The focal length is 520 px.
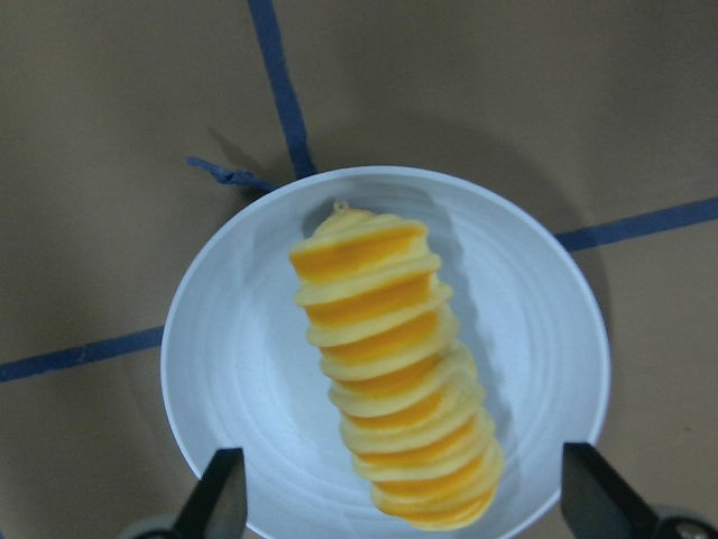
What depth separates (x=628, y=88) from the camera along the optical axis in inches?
8.51

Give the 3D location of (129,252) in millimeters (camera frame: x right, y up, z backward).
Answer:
(-112, 8, -252)

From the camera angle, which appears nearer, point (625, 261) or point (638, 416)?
point (625, 261)

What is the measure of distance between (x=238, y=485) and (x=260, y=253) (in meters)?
0.121

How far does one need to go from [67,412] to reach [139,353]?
0.057m

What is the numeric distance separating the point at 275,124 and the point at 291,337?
0.333ft

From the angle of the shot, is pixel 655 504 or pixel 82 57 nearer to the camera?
pixel 82 57

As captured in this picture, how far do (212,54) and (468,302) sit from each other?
15.9 centimetres

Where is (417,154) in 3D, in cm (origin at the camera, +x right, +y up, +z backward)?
(2.5, 5.1, -23.1)

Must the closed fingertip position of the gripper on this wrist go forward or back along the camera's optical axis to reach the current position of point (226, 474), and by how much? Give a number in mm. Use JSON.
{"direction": "back", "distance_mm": 32}

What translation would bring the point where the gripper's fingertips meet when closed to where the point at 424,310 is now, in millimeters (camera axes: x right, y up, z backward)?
(13, 41, -48)

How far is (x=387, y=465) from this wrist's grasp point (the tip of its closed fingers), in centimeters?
6.7

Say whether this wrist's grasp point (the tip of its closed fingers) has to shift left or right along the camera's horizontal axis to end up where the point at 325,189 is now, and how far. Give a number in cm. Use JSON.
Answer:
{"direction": "left", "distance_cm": 2.7}

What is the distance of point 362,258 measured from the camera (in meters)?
0.203

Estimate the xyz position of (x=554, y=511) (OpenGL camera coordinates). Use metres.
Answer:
(0.104, -0.130, -0.279)

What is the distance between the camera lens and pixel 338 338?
0.206 metres

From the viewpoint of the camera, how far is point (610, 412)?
260 millimetres

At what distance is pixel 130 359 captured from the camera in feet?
0.880

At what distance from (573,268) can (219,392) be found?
17.6 cm

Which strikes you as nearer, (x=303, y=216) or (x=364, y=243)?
(x=364, y=243)

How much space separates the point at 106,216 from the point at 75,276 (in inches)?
1.43

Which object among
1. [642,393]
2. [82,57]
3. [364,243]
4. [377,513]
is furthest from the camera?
[377,513]

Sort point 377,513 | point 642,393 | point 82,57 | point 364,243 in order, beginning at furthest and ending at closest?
point 377,513, point 642,393, point 82,57, point 364,243

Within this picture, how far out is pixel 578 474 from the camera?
0.441ft

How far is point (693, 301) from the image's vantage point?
9.46 inches

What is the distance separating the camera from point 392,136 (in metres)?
0.229

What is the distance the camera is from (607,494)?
0.118 metres
